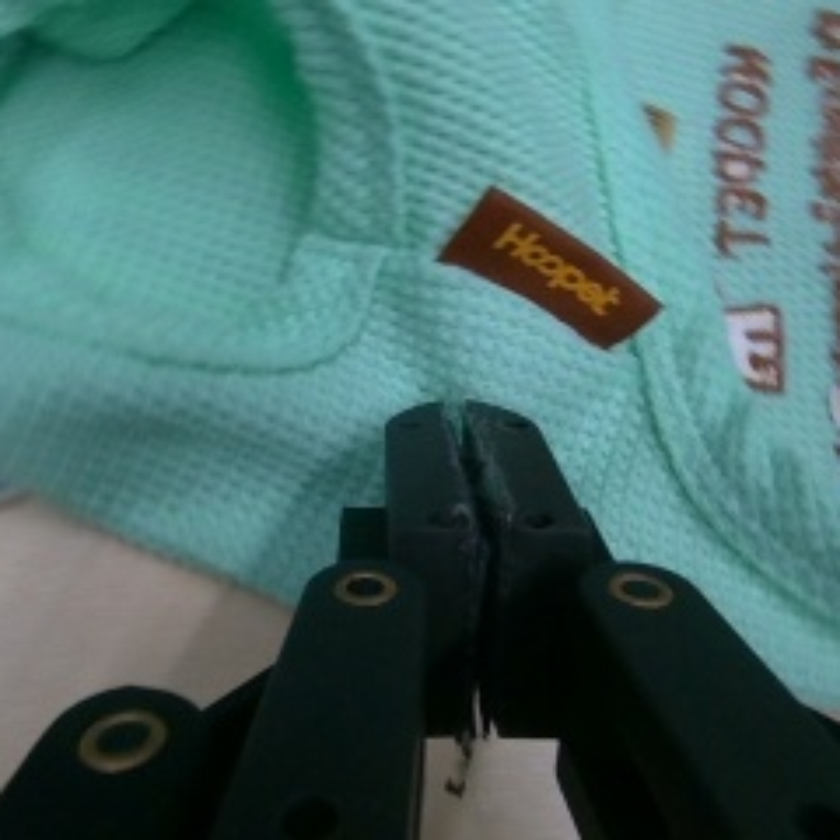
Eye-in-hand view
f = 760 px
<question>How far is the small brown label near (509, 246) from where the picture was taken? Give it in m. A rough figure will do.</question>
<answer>roughly 0.11 m</answer>
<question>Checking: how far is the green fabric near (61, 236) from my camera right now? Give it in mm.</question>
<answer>roughly 104 mm</answer>
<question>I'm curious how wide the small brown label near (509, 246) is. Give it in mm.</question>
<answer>roughly 10 mm</answer>
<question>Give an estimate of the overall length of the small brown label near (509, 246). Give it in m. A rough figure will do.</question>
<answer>roughly 0.03 m</answer>
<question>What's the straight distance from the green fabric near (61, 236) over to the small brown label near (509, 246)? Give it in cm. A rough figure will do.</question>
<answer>roughly 6 cm</answer>
